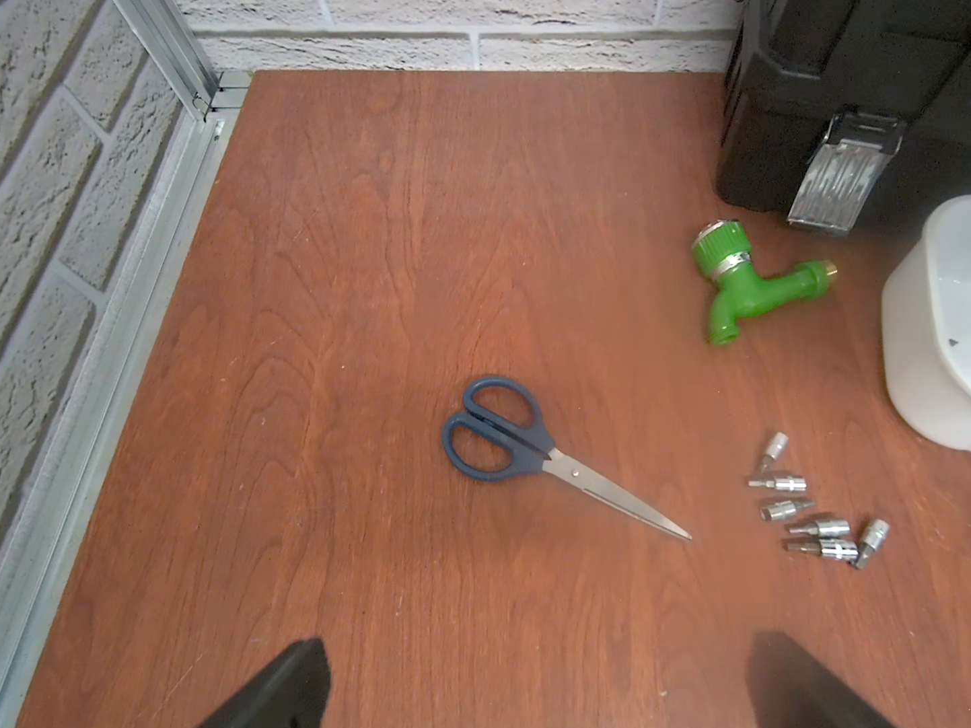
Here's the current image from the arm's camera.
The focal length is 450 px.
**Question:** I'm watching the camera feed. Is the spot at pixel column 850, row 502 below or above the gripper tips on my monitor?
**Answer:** above

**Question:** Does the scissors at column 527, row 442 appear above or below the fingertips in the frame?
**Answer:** above

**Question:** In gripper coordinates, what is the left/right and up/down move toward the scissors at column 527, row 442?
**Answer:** left: 1.0 cm / down: 7.2 cm

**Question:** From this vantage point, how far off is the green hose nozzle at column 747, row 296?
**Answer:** approximately 32.5 cm

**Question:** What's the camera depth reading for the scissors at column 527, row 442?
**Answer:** approximately 29.5 cm

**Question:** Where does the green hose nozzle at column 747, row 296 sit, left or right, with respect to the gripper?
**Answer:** right

